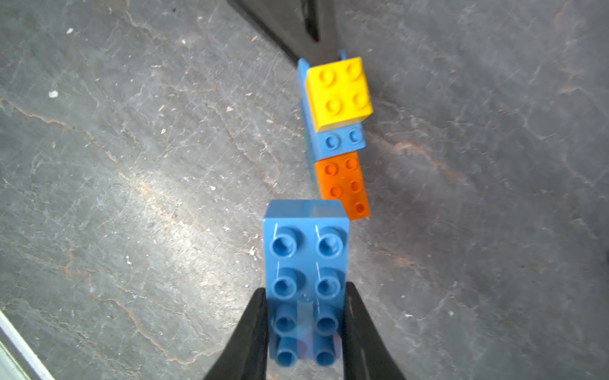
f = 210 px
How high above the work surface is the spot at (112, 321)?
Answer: ~0.0 cm
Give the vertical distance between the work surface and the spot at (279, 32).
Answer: ~9.4 cm
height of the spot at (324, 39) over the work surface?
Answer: ~9.1 cm
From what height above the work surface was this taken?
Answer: ~21.9 cm
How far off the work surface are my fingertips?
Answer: ~12.3 cm
